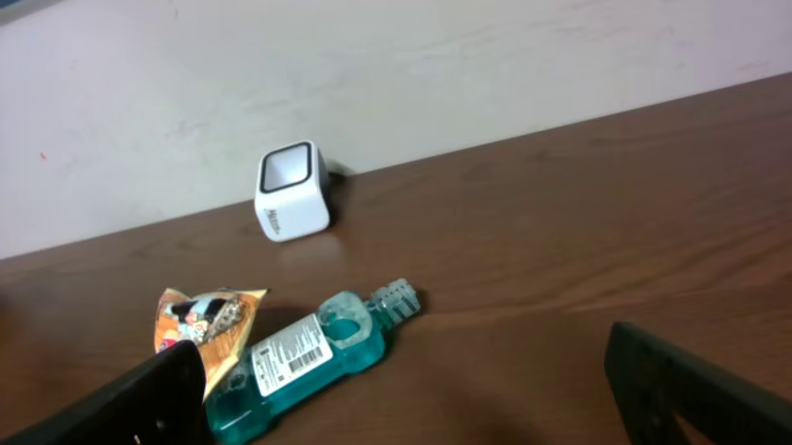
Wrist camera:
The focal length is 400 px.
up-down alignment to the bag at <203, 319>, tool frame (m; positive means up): -0.122
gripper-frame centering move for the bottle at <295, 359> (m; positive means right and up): -0.070, -0.136
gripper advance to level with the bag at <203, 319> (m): 0.170
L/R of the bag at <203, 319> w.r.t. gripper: left
